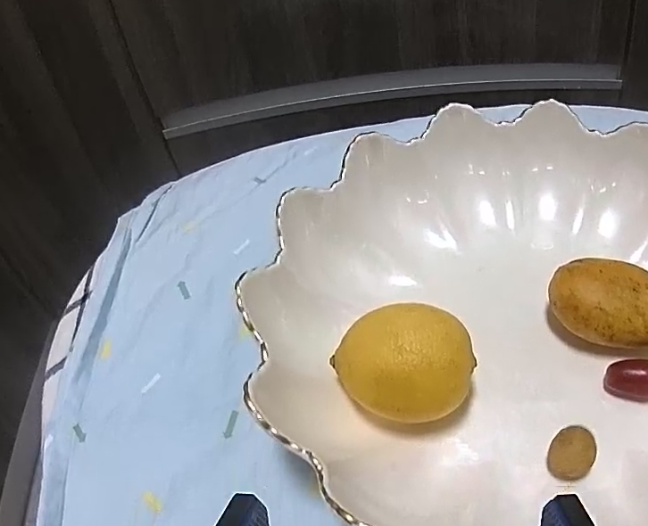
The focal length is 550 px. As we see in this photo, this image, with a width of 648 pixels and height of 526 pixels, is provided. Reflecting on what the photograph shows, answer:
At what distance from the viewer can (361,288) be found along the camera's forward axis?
30.5cm

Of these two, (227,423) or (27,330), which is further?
(27,330)

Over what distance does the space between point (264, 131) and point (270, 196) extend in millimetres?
305

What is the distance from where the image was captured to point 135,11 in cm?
56.7

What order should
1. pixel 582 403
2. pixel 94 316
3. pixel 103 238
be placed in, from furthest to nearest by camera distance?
pixel 103 238, pixel 94 316, pixel 582 403

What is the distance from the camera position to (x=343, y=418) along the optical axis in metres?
0.25

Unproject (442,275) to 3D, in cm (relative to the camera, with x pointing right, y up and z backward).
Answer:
(6.8, -0.7, -31.5)

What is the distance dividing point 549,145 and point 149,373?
0.915 ft

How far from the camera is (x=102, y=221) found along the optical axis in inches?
31.27

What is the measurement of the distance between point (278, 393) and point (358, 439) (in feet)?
0.15

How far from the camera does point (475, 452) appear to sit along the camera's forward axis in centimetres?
23.7

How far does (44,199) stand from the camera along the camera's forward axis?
76.0cm

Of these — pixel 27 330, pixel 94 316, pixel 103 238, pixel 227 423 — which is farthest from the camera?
pixel 27 330

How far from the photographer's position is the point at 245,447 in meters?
0.27

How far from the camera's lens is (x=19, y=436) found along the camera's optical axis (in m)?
0.81

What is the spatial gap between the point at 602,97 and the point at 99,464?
0.67m

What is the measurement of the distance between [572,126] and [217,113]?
18.41 inches

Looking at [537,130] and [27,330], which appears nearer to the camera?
[537,130]

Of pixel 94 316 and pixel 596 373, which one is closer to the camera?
pixel 596 373

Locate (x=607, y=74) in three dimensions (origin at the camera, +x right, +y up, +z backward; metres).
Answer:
(0.336, 0.250, -0.593)

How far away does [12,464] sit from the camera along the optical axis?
0.77 metres

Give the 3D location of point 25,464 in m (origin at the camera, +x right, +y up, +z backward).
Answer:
(-0.529, -0.314, -0.806)

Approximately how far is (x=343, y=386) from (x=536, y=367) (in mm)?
99
